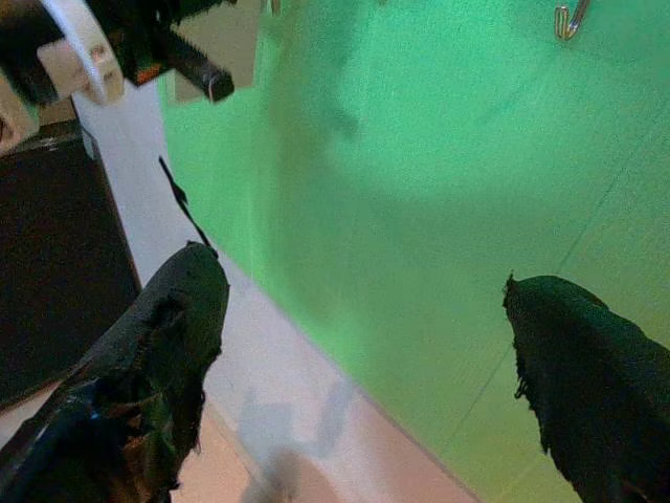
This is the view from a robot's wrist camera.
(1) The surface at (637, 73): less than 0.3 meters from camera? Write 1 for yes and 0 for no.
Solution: 1
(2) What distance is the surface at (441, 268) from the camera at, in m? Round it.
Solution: 0.24
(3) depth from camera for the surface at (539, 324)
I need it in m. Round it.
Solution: 0.08
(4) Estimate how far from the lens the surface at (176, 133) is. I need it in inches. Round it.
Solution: 16
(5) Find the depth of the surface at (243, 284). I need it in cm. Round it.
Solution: 45
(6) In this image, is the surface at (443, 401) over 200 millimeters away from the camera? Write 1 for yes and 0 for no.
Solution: 1
